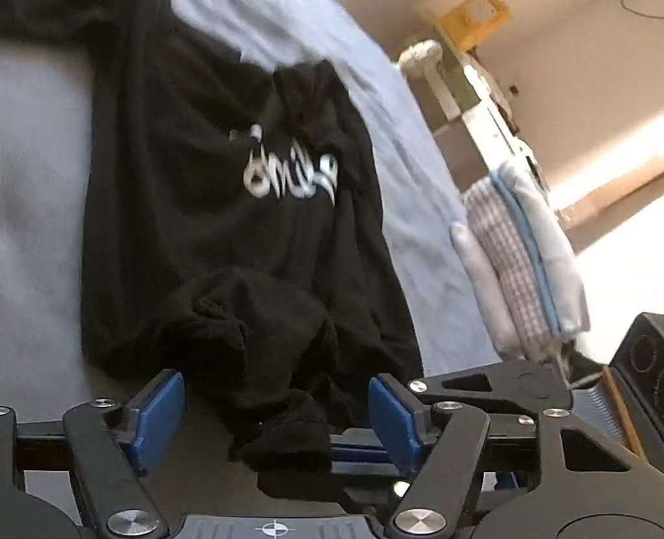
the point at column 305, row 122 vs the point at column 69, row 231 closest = point at column 69, row 231
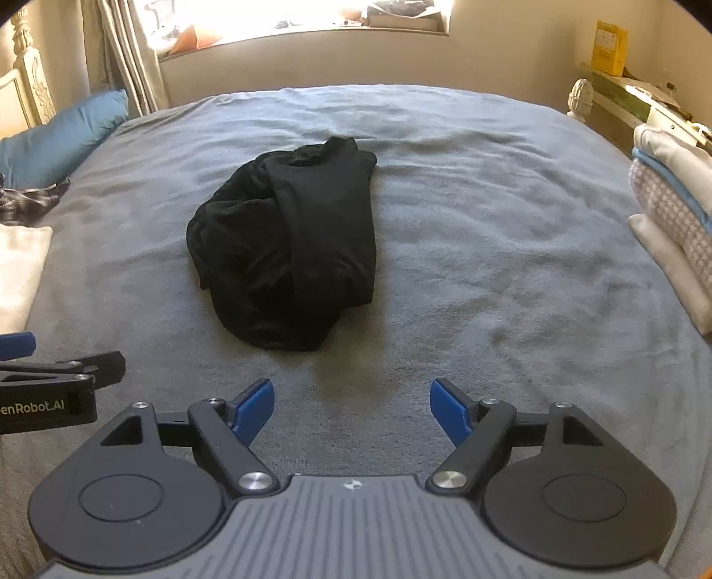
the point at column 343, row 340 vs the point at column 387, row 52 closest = point at column 343, row 340
